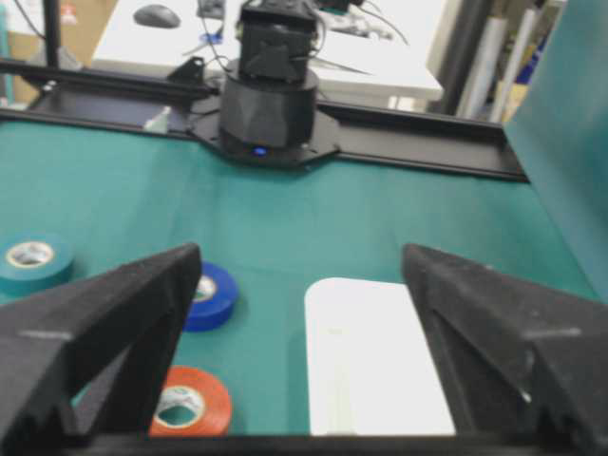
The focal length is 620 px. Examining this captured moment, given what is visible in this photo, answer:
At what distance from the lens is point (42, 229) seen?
0.605 metres

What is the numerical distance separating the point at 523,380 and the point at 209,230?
572mm

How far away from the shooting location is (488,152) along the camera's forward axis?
949mm

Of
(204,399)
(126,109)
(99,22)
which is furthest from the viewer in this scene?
(99,22)

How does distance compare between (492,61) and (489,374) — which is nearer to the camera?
(489,374)

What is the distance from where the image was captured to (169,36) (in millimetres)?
1372

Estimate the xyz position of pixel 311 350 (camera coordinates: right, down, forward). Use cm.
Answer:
(0.8, 8.6, 46.5)

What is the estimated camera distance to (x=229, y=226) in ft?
2.168

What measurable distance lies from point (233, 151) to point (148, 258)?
25.93 inches

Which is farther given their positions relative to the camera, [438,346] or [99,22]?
[99,22]

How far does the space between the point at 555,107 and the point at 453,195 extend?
0.205 m

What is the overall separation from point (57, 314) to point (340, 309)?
0.456 meters

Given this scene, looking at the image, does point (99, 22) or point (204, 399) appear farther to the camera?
point (99, 22)

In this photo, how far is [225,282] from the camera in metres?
0.548

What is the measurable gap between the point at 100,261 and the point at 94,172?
173 millimetres

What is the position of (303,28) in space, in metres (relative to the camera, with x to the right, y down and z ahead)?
(0.004, -0.266, 0.787)

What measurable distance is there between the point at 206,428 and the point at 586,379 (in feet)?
1.211

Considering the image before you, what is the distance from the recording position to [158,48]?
4.219ft

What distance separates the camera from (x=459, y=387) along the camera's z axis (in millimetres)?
122

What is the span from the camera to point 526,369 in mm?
89

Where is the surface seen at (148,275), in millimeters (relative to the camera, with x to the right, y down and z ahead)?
(-30, 8, 121)

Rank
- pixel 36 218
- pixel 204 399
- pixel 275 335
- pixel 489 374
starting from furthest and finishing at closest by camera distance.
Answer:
pixel 36 218 → pixel 275 335 → pixel 204 399 → pixel 489 374

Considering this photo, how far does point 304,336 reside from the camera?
1.748 feet
